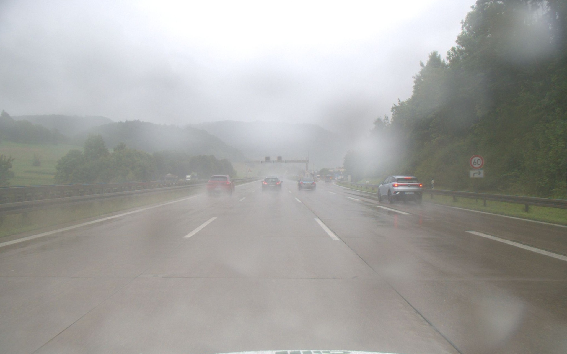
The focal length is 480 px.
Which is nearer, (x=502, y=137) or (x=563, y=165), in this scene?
(x=563, y=165)

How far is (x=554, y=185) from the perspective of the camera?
26.0 meters

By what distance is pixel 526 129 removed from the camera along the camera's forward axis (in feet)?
124

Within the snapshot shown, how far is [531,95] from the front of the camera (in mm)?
34983

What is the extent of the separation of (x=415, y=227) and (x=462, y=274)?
18696 mm

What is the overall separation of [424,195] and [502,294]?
66.5 feet

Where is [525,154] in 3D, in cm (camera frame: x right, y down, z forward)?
(1387, -109, 2783)

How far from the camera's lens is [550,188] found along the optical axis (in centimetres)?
2640

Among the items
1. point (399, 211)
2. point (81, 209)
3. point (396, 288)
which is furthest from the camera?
point (399, 211)

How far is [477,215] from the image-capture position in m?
24.1

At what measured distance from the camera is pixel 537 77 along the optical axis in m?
37.4

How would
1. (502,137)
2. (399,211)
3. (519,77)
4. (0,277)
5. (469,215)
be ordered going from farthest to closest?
(519,77) → (502,137) → (469,215) → (399,211) → (0,277)

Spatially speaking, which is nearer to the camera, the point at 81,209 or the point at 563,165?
the point at 81,209

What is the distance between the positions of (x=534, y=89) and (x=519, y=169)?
352 inches

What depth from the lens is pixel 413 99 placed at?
2508 inches

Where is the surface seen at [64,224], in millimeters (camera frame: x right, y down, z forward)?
(-7155, 1543, 15231)

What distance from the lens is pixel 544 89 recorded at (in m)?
38.6

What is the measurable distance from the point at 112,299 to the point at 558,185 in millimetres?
26255

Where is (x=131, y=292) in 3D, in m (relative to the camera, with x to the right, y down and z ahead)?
(-2.05, 1.48, 6.24)

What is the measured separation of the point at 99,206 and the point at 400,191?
15354 millimetres

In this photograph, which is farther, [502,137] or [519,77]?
[519,77]

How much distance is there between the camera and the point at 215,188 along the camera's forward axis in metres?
35.1

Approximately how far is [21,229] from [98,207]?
22.0 feet
